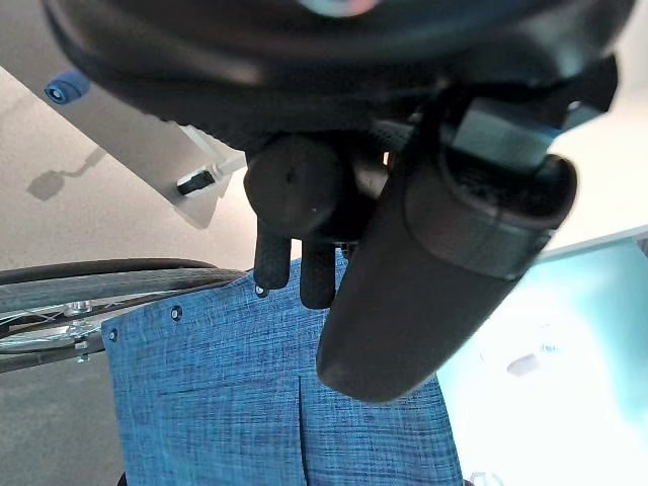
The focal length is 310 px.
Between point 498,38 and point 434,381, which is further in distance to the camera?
point 434,381

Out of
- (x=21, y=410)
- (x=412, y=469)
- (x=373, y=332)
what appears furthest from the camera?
(x=21, y=410)

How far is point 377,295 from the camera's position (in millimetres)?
64

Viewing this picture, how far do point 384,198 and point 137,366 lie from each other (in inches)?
14.09

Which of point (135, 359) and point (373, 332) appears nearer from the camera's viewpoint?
point (373, 332)

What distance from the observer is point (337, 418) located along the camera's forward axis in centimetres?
20.6

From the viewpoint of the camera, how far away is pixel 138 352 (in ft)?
1.045

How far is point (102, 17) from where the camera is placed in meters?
0.042

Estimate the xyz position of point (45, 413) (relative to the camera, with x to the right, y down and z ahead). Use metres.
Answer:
(-0.463, 0.251, 0.476)

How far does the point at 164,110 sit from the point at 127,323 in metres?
0.361

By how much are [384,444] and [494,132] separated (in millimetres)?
196

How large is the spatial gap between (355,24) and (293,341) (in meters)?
0.222

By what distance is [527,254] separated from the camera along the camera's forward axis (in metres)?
0.051

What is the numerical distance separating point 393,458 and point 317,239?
0.544 ft

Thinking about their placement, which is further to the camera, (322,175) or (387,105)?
(322,175)

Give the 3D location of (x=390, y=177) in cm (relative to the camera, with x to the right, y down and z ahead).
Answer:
(1.0, -1.5, 6.1)

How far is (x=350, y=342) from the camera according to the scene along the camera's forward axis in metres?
0.073

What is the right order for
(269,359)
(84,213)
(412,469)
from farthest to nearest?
(84,213)
(269,359)
(412,469)

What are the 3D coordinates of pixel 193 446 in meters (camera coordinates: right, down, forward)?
(-0.124, 0.163, 0.262)

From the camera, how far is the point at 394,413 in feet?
0.628

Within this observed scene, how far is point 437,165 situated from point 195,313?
0.953 feet

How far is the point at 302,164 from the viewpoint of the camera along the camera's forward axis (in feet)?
0.235

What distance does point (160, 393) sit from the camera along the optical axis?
29.4 centimetres
